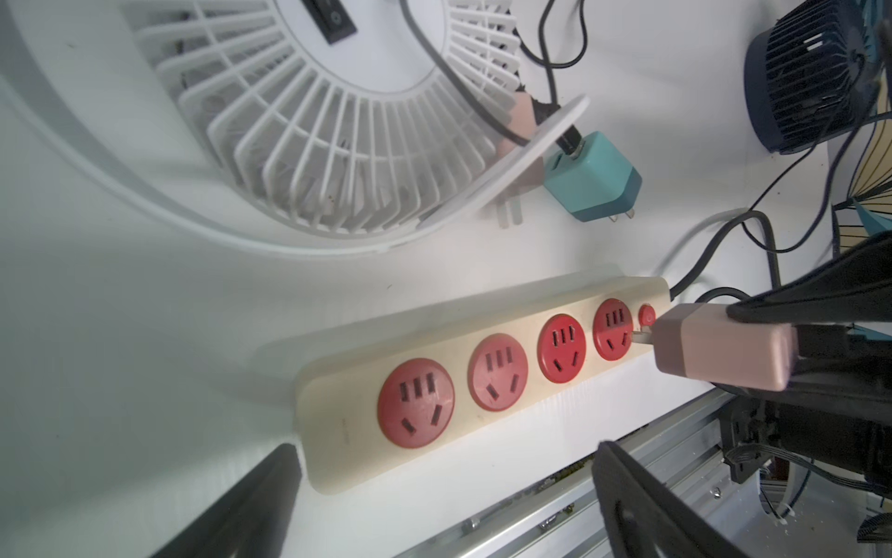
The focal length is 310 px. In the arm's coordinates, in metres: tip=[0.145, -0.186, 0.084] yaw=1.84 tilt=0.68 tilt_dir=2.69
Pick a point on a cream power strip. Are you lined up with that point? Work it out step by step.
Cream power strip: pixel (338, 401)
Going straight down, the gripper lands at: (394, 402)
Gap right in the image ≈ -0.023 m
Gap up in the image ≈ 0.003 m
Image right, in the arm's axes = (cos(yaw), sin(yaw)) = (cos(1.84), sin(1.84)) = (-0.266, 0.964)
Image up, in the arm's axes = (-sin(yaw), cos(yaw)) = (-0.964, -0.266)
Move = gap right × image right + gap up × image up = -0.023 × (-0.266, 0.964) + 0.003 × (-0.964, -0.266) = (0.003, -0.023) m
Target = tip + move = (0.145, -0.186) + (0.003, -0.023) = (0.148, -0.209) m
Distance to move = √(0.003² + (-0.023)²) = 0.023 m
Lined up (within 0.02 m)? 0.023 ≥ 0.02, so no
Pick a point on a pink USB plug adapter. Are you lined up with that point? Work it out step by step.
Pink USB plug adapter: pixel (715, 353)
Going straight down, the gripper lands at: (394, 402)
Gap right in the image ≈ 0.126 m
Gap up in the image ≈ 0.019 m
Image right, in the arm's axes = (cos(yaw), sin(yaw)) = (cos(1.84), sin(1.84)) = (-0.266, 0.964)
Image up, in the arm's axes = (-sin(yaw), cos(yaw)) = (-0.964, -0.266)
Move = gap right × image right + gap up × image up = 0.126 × (-0.266, 0.964) + 0.019 × (-0.964, -0.266) = (-0.052, 0.116) m
Target = tip + move = (0.145, -0.186) + (-0.052, 0.116) = (0.093, -0.070) m
Distance to move = √((-0.052)² + 0.116²) = 0.127 m
Lined up (within 0.02 m)? 0.127 ≥ 0.02, so no
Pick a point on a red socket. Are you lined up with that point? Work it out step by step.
Red socket: pixel (612, 328)
Going straight down, the gripper lands at: (394, 402)
Gap right in the image ≈ 0.143 m
Gap up in the image ≈ 0.022 m
Image right, in the arm's axes = (cos(yaw), sin(yaw)) = (cos(1.84), sin(1.84)) = (-0.266, 0.964)
Image up, in the arm's axes = (-sin(yaw), cos(yaw)) = (-0.964, -0.266)
Move = gap right × image right + gap up × image up = 0.143 × (-0.266, 0.964) + 0.022 × (-0.964, -0.266) = (-0.059, 0.132) m
Target = tip + move = (0.145, -0.186) + (-0.059, 0.132) = (0.086, -0.054) m
Distance to move = √((-0.059)² + 0.132²) = 0.145 m
Lined up (within 0.02 m)? 0.145 ≥ 0.02, so no
